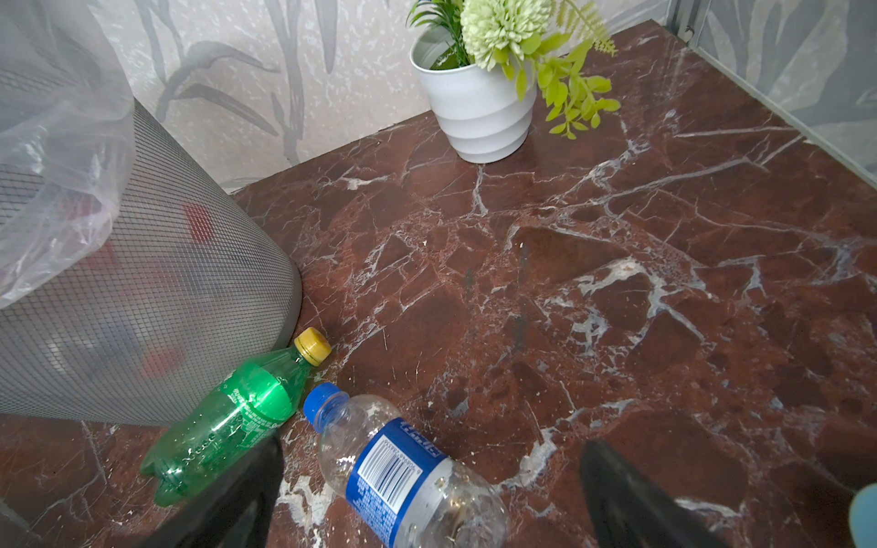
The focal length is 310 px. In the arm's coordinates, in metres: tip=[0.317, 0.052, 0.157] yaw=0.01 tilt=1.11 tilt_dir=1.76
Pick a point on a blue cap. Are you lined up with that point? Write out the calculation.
Blue cap: pixel (324, 392)
Where the gripper would land if it went straight down: (497, 483)
Gap right in the picture ≈ -0.116 m
Gap up in the picture ≈ 0.055 m
Picture right, in the arm's axes = (cos(yaw), sin(yaw)) = (cos(0.01), sin(0.01)) = (1.000, 0.010)
Picture up, in the arm's axes = (-sin(yaw), cos(yaw)) = (-0.010, 1.000)
Move = gap right · picture right + gap up · picture up = -0.116 · (1.000, 0.010) + 0.055 · (-0.010, 1.000) = (-0.117, 0.054) m
Goal = tip + move = (0.317, 0.052) + (-0.117, 0.054) = (0.200, 0.106) m
Length of the move = √((-0.117)² + 0.054²) = 0.129 m
Lined up (within 0.02 m)? 0.129 ≥ 0.02, so no
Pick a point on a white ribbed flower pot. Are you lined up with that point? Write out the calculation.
White ribbed flower pot: pixel (482, 115)
Where the gripper would land if it went straight down: (497, 483)
Gap right in the picture ≈ 0.037 m, ignoring height (the point only appears left of the landing spot because of the viewpoint)
Gap up in the picture ≈ 0.283 m
Picture right, in the arm's axes = (cos(yaw), sin(yaw)) = (cos(0.01), sin(0.01)) = (1.000, 0.010)
Picture up, in the arm's axes = (-sin(yaw), cos(yaw)) = (-0.010, 1.000)
Move = gap right · picture right + gap up · picture up = 0.037 · (1.000, 0.010) + 0.283 · (-0.010, 1.000) = (0.034, 0.283) m
Goal = tip + move = (0.317, 0.052) + (0.034, 0.283) = (0.351, 0.335) m
Length of the move = √(0.034² + 0.283²) = 0.285 m
Lined up (within 0.02 m)? 0.285 ≥ 0.02, so no
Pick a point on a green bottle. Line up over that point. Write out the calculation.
Green bottle: pixel (251, 404)
Where the gripper would land if it went straight down: (497, 483)
Gap right in the picture ≈ -0.177 m
Gap up in the picture ≈ 0.051 m
Picture right, in the arm's axes = (cos(yaw), sin(yaw)) = (cos(0.01), sin(0.01)) = (1.000, 0.010)
Picture up, in the arm's axes = (-sin(yaw), cos(yaw)) = (-0.010, 1.000)
Move = gap right · picture right + gap up · picture up = -0.177 · (1.000, 0.010) + 0.051 · (-0.010, 1.000) = (-0.178, 0.049) m
Goal = tip + move = (0.317, 0.052) + (-0.178, 0.049) = (0.139, 0.101) m
Length of the move = √((-0.178)² + 0.049²) = 0.185 m
Already lined up (within 0.02 m)? 0.185 ≥ 0.02, so no
